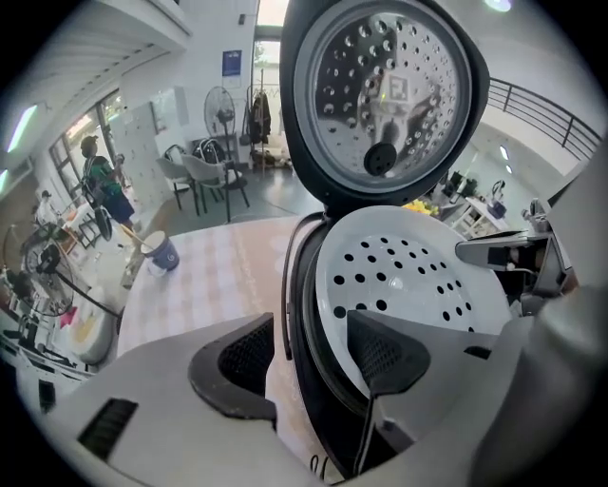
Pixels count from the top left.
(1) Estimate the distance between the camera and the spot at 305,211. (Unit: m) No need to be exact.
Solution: Approximately 1.8 m
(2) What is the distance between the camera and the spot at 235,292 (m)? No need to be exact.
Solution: Approximately 0.3 m
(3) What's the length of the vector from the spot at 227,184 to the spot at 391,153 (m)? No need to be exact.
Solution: Approximately 1.5 m
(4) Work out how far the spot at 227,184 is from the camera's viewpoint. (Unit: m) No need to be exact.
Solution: Approximately 1.2 m
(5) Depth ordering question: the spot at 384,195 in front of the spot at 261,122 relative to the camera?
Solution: Yes
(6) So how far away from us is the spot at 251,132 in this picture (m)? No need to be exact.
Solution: Approximately 2.0 m
